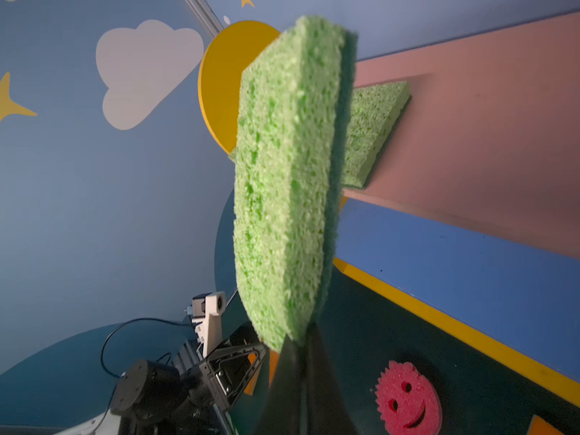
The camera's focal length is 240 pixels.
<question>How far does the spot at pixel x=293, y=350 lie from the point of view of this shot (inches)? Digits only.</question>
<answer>3.2</answer>
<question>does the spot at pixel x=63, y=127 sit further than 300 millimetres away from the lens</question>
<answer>yes</answer>
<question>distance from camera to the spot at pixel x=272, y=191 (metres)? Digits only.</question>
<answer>0.089</answer>
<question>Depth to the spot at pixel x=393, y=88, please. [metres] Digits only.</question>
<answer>0.232</answer>
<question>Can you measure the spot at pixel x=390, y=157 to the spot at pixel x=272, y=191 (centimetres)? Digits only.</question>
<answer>16.2</answer>
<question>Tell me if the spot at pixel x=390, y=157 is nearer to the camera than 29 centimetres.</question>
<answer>yes</answer>
